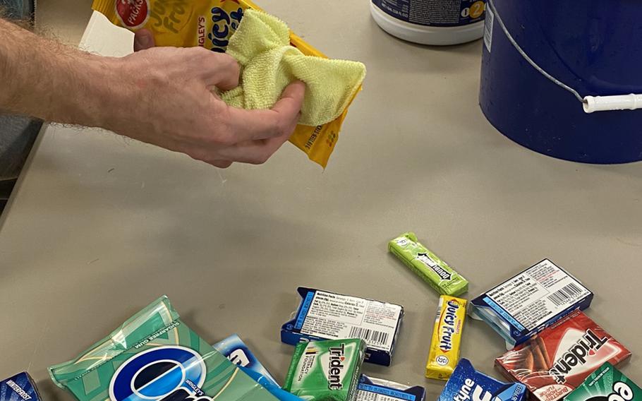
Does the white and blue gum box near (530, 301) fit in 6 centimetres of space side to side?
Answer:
yes
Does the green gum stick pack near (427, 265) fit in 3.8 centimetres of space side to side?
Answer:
yes
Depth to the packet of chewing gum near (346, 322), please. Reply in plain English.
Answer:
The distance between the lens and the packet of chewing gum near (346, 322) is 79.7 centimetres.
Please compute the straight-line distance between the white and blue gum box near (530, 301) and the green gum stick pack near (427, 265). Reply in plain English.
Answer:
The actual distance between the white and blue gum box near (530, 301) and the green gum stick pack near (427, 265) is close to 8.6 centimetres.
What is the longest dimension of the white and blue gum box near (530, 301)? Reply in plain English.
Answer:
End to end, the white and blue gum box near (530, 301) spans about 8.5 centimetres.
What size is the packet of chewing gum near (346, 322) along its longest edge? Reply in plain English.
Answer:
The true length of the packet of chewing gum near (346, 322), not its pixel size, is 7.7 centimetres.
